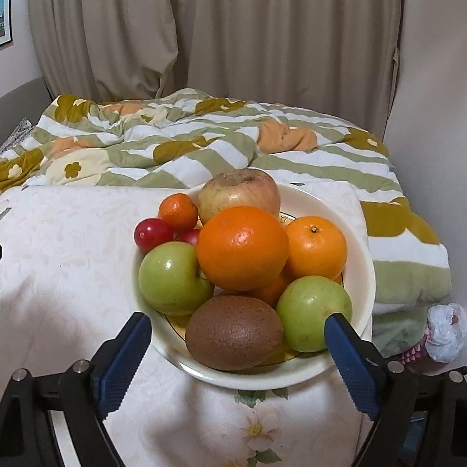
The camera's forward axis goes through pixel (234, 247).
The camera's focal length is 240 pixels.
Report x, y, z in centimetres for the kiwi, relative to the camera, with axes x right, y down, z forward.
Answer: (-0.1, 4.4, 12.7)
